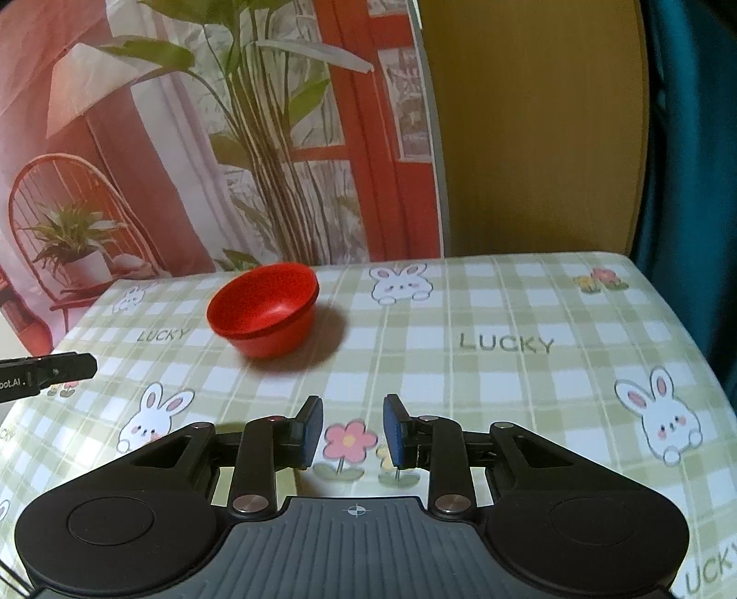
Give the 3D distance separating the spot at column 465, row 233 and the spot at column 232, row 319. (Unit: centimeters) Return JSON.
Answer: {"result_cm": 36.2}
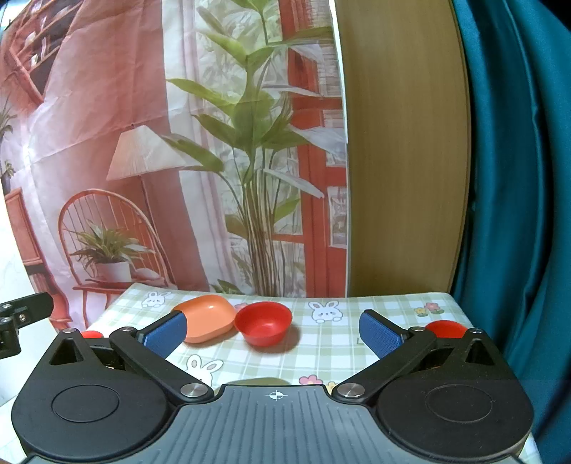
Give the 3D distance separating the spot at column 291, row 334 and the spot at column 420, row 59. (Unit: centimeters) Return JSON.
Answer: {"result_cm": 68.1}
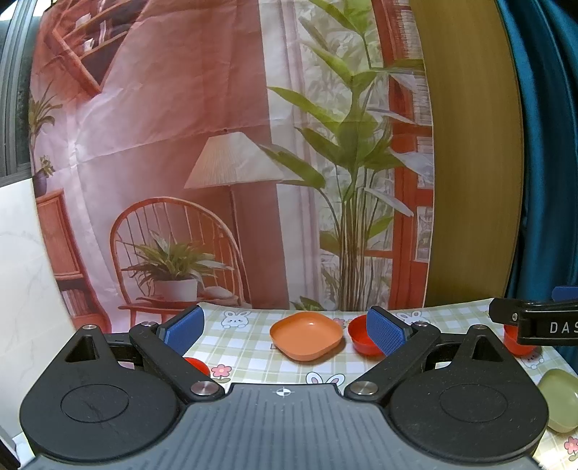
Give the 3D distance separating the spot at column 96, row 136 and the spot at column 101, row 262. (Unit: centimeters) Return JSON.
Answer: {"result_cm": 37.2}
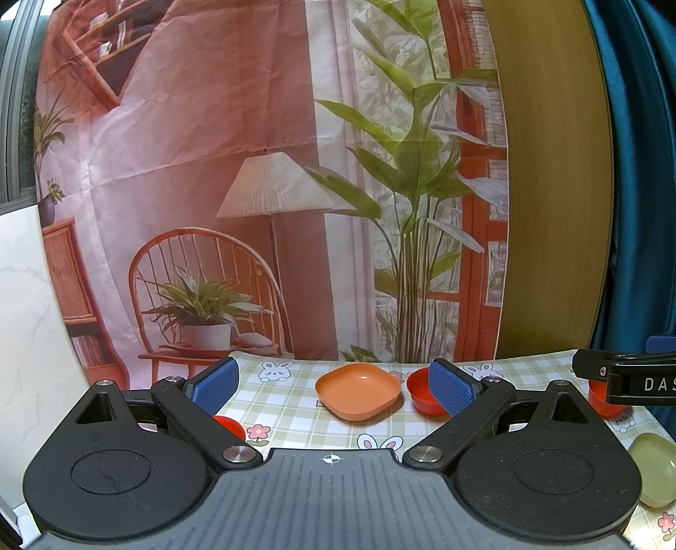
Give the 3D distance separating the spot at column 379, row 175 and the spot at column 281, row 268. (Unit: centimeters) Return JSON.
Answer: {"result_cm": 27.0}
